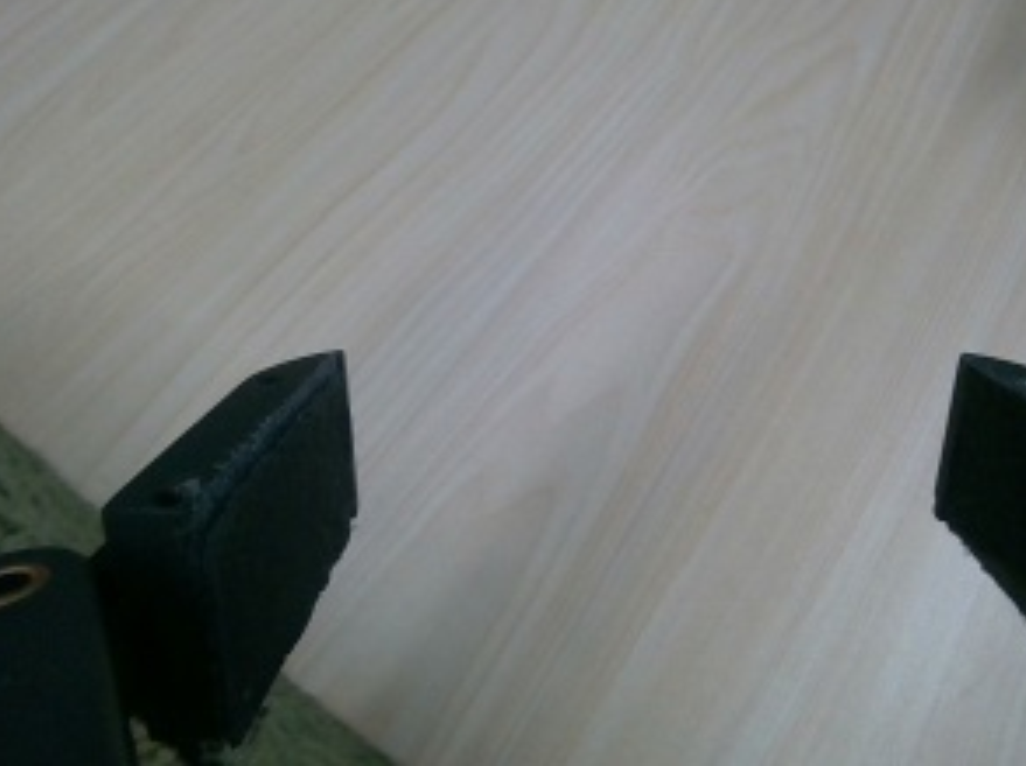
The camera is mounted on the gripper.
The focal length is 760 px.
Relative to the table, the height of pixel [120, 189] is 0 inches.
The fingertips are 6 inches off the table.
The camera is 10 inches above the table.
